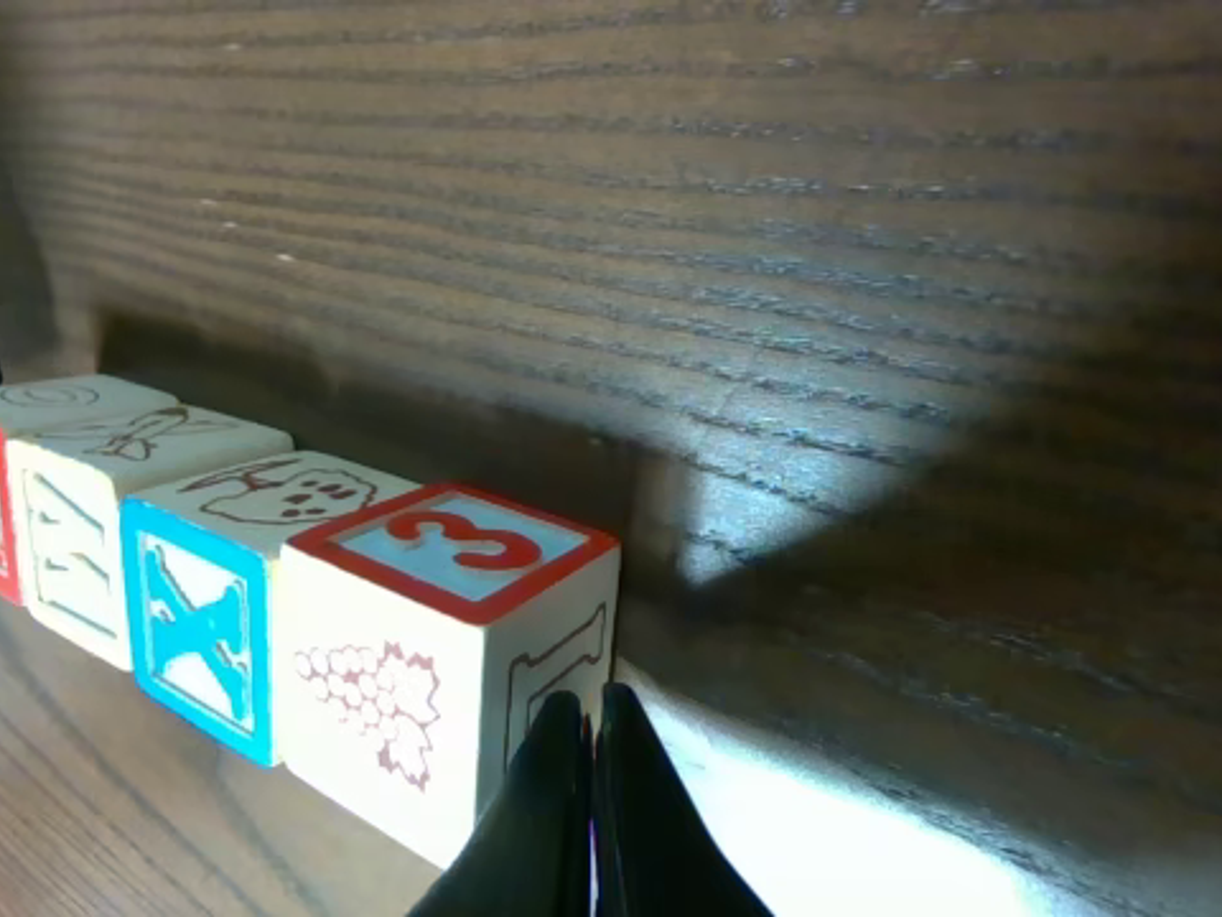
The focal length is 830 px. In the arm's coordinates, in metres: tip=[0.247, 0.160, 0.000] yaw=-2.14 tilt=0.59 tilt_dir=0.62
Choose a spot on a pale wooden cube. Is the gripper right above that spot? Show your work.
Pale wooden cube: at (444, 594)
Going straight down, the gripper lands at: (635, 702)
Gap right in the picture ≈ -0.009 m
Gap up in the picture ≈ 0.023 m
Picture right, in the arm's axes = (cos(yaw), sin(yaw)) = (cos(-2.14), sin(-2.14)) = (-0.539, -0.842)
Picture up, in the arm's axes = (-sin(yaw), cos(yaw)) = (0.842, -0.539)
Move = gap right × picture right + gap up × picture up = -0.009 × (-0.539, -0.842) + 0.023 × (0.842, -0.539) = (0.024, -0.005) m
Target = tip + move = (0.247, 0.160) + (0.024, -0.005) = (0.271, 0.155) m
Distance to move = √(0.024² + (-0.005)²) = 0.025 m
Lined up (within 0.02 m)? 0.025 ≥ 0.02, so no
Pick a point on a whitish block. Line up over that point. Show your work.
Whitish block: at (207, 526)
Going straight down, the gripper lands at: (635, 702)
Gap right in the picture ≈ -0.043 m
Gap up in the picture ≈ 0.025 m
Picture right, in the arm's axes = (cos(yaw), sin(yaw)) = (cos(-2.14), sin(-2.14)) = (-0.539, -0.842)
Picture up, in the arm's axes = (-sin(yaw), cos(yaw)) = (0.842, -0.539)
Move = gap right × picture right + gap up × picture up = -0.043 × (-0.539, -0.842) + 0.025 × (0.842, -0.539) = (0.044, 0.023) m
Target = tip + move = (0.247, 0.160) + (0.044, 0.023) = (0.291, 0.183) m
Distance to move = √(0.044² + 0.023²) = 0.050 m
Lined up to begin with (within 0.02 m)? 0.050 ≥ 0.02, so no
